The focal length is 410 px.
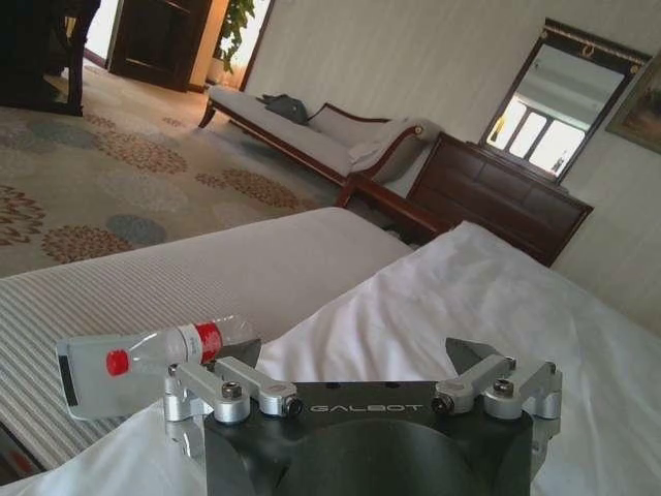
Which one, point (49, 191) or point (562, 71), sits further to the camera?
point (562, 71)

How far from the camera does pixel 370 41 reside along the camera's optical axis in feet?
11.77

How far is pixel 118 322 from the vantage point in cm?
63.7

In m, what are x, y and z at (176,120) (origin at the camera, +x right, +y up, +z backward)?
(-1.343, 1.143, -3.462)

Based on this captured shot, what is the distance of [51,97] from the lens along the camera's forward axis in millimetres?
2475

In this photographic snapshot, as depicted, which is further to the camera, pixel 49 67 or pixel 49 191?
pixel 49 67

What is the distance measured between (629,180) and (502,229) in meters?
1.02

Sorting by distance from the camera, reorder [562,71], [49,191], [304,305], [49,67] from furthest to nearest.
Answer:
[562,71] → [49,67] → [49,191] → [304,305]

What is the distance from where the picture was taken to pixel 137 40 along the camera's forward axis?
3946 mm

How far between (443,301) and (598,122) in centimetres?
297.1

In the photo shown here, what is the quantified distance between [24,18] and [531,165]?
11.400ft

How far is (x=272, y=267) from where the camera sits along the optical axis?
1014mm

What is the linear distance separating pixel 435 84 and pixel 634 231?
1.93 meters

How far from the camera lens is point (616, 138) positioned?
9.779ft

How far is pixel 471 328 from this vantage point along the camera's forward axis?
746mm

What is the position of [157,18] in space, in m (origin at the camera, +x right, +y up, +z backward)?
(-1.733, 2.328, -3.976)

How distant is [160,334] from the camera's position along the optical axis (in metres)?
0.58
